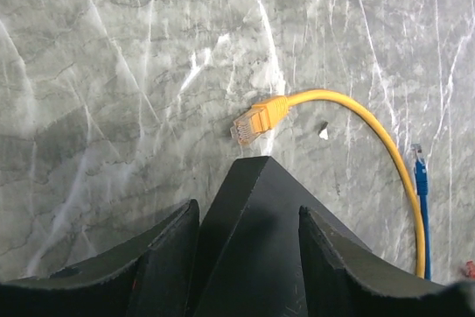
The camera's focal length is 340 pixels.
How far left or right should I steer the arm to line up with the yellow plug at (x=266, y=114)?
Right 0.007 m.
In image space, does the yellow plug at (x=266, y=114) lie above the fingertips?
Yes.
